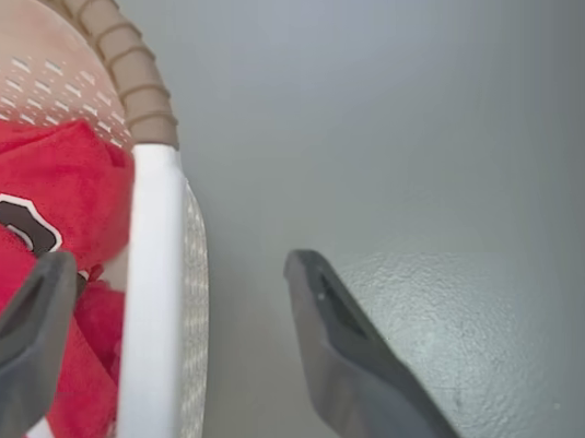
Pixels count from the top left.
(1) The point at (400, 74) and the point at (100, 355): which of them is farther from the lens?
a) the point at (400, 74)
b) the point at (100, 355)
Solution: a
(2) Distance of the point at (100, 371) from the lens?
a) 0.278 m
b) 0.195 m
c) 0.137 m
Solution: b
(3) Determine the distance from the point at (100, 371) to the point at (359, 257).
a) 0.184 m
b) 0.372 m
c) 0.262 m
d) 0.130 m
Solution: d
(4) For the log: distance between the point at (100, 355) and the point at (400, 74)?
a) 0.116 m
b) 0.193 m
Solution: b
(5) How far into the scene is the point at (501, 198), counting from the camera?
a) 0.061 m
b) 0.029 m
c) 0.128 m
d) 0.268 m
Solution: d
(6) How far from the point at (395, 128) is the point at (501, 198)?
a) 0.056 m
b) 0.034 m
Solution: a
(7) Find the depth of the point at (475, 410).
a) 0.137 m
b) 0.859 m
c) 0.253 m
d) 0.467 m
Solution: c
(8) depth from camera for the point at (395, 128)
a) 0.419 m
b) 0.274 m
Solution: b
